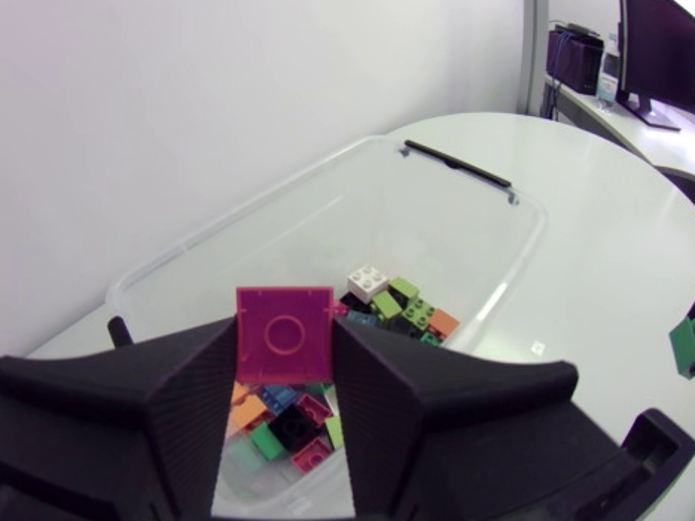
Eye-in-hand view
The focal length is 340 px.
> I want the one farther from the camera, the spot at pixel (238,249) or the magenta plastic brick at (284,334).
the spot at pixel (238,249)
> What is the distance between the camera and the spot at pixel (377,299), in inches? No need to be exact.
14 in
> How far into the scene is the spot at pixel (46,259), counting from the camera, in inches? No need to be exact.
12 in
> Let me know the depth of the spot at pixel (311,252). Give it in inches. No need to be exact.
12 in
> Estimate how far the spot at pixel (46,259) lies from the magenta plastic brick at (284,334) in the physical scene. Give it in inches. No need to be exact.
17 in
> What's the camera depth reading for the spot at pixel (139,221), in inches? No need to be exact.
16 in
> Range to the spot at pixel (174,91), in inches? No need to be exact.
14 in
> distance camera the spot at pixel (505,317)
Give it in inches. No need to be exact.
14 in
